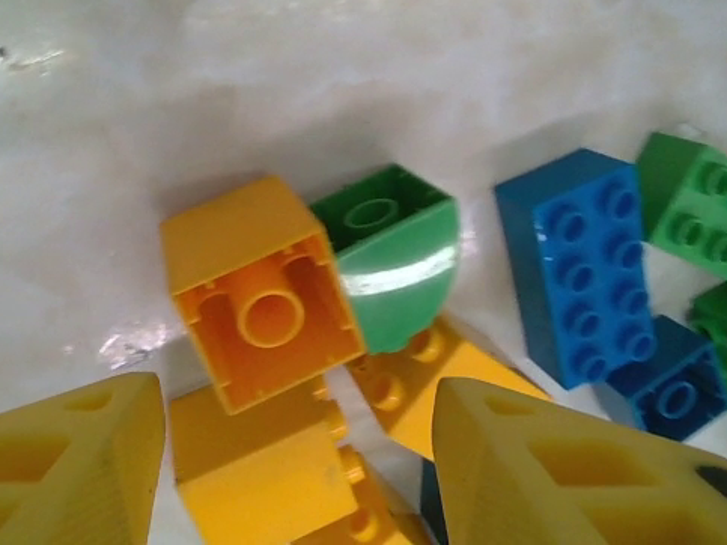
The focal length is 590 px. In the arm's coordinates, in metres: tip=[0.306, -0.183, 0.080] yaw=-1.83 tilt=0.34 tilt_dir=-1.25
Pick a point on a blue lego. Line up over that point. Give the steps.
Blue lego: at (569, 213)
Where the gripper would land: (259, 322)
Offset right in the picture: about 0.087 m
Offset up in the picture: about 0.012 m
Picture right, in the arm's axes = (cos(yaw), sin(yaw)) = (cos(-1.83), sin(-1.83)) = (-0.256, -0.967)
Picture up, in the arm's axes = (-sin(yaw), cos(yaw)) = (0.967, -0.256)
Move = offset right * picture right + offset up * picture up = 0.087 * (-0.256, -0.967) + 0.012 * (0.967, -0.256) = (-0.011, -0.087) m
Goal = tip + move = (0.306, -0.183) + (-0.011, -0.087) = (0.295, -0.270) m
Length of the move = sqrt((-0.011)^2 + (-0.087)^2) = 0.088 m
Lined up already (within 0.02 m)? 0.088 >= 0.02, so no
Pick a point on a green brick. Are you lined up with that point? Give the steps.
Green brick: at (714, 213)
Where the gripper would land: (259, 322)
Offset right in the picture: about 0.139 m
Offset up in the picture: about 0.007 m
Picture right, in the arm's axes = (cos(yaw), sin(yaw)) = (cos(-1.83), sin(-1.83)) = (-0.256, -0.967)
Picture up, in the arm's axes = (-sin(yaw), cos(yaw)) = (0.967, -0.256)
Move = offset right * picture right + offset up * picture up = 0.139 * (-0.256, -0.967) + 0.007 * (0.967, -0.256) = (-0.029, -0.136) m
Goal = tip + move = (0.306, -0.183) + (-0.029, -0.136) = (0.277, -0.319) m
Length of the move = sqrt((-0.029)^2 + (-0.136)^2) = 0.139 m
Lined up (within 0.02 m)? 0.139 >= 0.02, so no
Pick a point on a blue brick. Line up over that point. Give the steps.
Blue brick: at (670, 395)
Where the gripper would land: (259, 322)
Offset right in the picture: about 0.144 m
Offset up in the picture: about -0.058 m
Picture right, in the arm's axes = (cos(yaw), sin(yaw)) = (cos(-1.83), sin(-1.83)) = (-0.256, -0.967)
Picture up, in the arm's axes = (-sin(yaw), cos(yaw)) = (0.967, -0.256)
Move = offset right * picture right + offset up * picture up = 0.144 * (-0.256, -0.967) + (-0.058) * (0.967, -0.256) = (-0.093, -0.124) m
Goal = tip + move = (0.306, -0.183) + (-0.093, -0.124) = (0.213, -0.307) m
Length of the move = sqrt((-0.093)^2 + (-0.124)^2) = 0.155 m
Lined up already (within 0.02 m)? 0.155 >= 0.02, so no
